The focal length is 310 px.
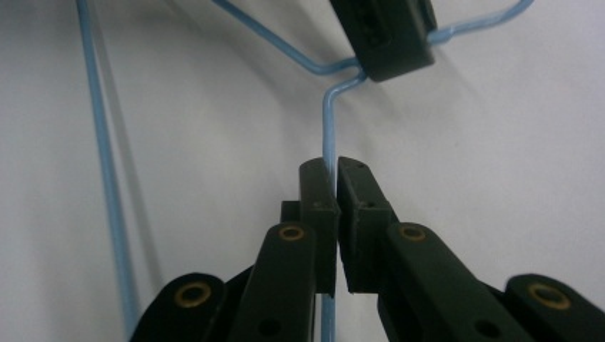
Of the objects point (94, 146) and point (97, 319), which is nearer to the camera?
point (97, 319)

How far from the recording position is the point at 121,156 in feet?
0.473

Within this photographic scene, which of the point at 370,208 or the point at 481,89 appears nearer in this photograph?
the point at 370,208

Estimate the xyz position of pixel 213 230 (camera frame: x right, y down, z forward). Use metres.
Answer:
(-0.038, 0.025, 0.135)

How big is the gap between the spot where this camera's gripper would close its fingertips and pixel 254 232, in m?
0.041

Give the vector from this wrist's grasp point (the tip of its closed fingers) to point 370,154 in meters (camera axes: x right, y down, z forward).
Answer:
(0.024, -0.016, 0.036)

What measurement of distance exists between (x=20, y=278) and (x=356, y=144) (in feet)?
0.506

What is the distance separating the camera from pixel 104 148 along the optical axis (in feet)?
0.476

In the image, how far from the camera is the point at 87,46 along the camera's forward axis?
162 millimetres

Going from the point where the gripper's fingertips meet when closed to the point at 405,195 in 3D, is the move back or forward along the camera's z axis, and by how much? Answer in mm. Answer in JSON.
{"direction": "forward", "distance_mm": 30}

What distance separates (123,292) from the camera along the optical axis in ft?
0.412

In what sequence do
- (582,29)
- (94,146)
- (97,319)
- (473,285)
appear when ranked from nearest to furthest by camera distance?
1. (473,285)
2. (97,319)
3. (94,146)
4. (582,29)

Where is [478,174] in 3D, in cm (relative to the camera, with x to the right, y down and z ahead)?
(8.5, 0.1, 14.7)

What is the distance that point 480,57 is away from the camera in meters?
0.169

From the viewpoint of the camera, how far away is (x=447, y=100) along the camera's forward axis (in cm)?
16.0

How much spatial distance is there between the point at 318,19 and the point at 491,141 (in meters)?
0.113

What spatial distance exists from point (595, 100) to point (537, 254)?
95mm

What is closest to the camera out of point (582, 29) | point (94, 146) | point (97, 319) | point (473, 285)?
point (473, 285)

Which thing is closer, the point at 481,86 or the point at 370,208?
the point at 370,208

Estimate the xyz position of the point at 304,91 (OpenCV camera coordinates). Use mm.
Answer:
(2, -41, 159)

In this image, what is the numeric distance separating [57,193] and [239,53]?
109 millimetres

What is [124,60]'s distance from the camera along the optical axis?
0.527 feet

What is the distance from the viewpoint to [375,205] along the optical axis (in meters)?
0.077

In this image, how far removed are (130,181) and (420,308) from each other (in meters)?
0.132

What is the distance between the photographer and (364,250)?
7.7cm

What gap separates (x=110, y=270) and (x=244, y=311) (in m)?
0.107

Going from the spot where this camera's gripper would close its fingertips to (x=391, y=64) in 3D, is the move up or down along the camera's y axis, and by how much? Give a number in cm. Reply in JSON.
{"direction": "up", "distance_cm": 4.8}
